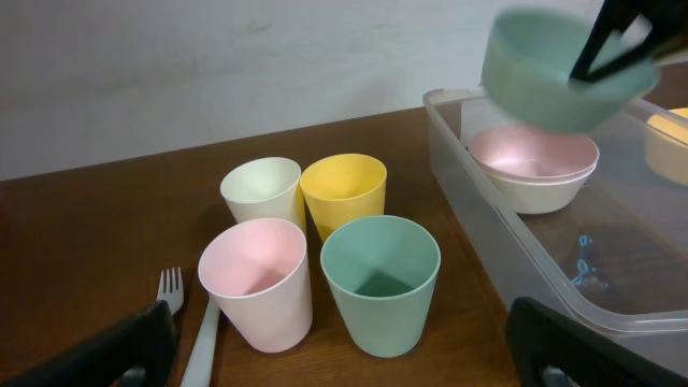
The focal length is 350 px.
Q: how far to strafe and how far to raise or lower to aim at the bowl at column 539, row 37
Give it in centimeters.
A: Right 16.7cm; up 6.3cm.
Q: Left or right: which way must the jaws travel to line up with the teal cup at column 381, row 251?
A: Right.
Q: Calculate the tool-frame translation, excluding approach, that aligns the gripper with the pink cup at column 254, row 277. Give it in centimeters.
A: Left 7.5cm; down 11.6cm.
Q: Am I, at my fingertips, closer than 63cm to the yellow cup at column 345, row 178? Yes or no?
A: Yes.
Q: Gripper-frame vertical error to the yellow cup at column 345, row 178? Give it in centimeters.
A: Down 6.6cm.
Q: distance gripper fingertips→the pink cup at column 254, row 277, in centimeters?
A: About 20.9cm.
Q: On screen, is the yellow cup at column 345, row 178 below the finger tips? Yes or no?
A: No.
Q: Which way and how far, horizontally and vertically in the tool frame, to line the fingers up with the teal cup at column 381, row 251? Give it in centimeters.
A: Right 2.8cm; down 8.5cm.
